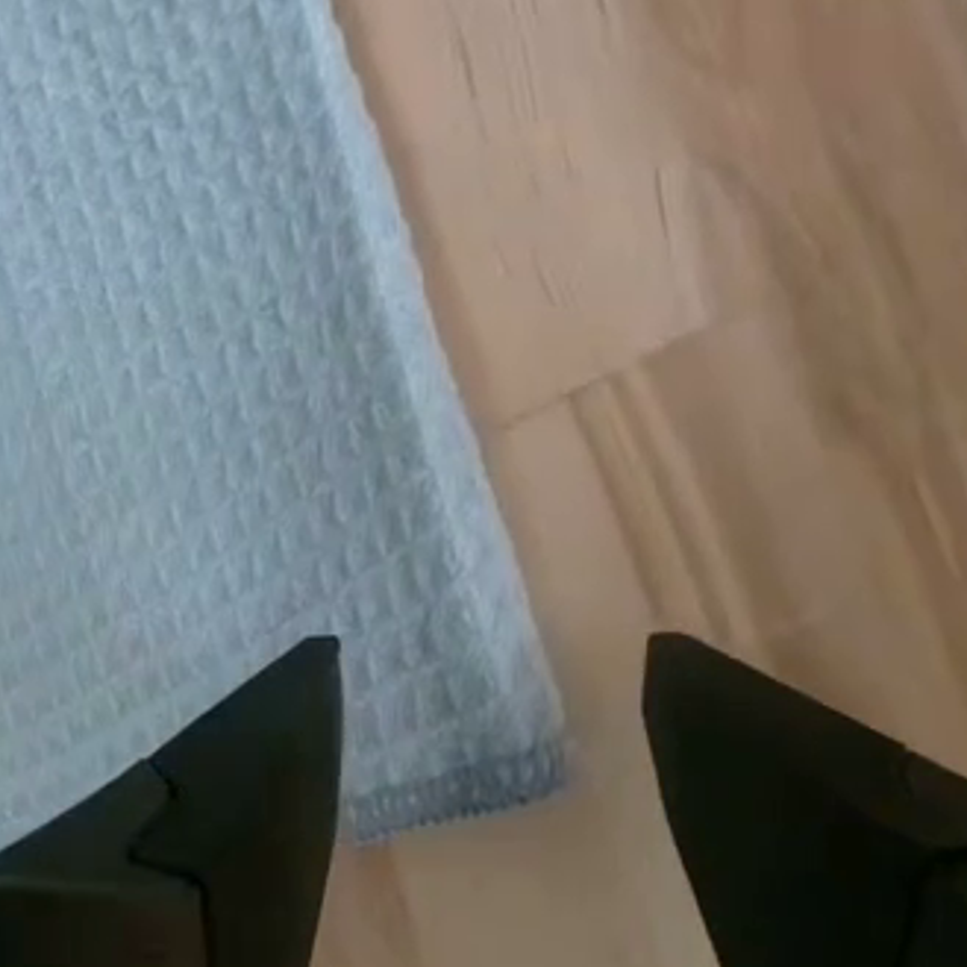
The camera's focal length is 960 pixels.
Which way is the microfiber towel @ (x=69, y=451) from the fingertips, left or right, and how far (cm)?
About 7.4cm left, I think.
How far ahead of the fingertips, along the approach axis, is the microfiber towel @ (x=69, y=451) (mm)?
67mm forward.
